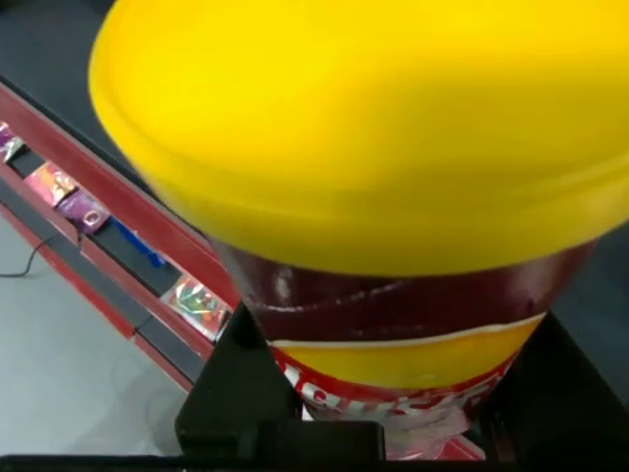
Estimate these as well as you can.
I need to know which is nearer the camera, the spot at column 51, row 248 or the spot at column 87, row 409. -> In this photo, of the spot at column 51, row 248 and the spot at column 87, row 409, the one closer to the camera is the spot at column 87, row 409.
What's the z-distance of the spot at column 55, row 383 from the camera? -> Relative to the camera, the spot at column 55, row 383 sits at a depth of 1.133 metres.
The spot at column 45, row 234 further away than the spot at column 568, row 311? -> yes
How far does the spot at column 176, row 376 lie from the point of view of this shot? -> The distance from the camera to the spot at column 176, row 376 comes out to 1.100 metres.
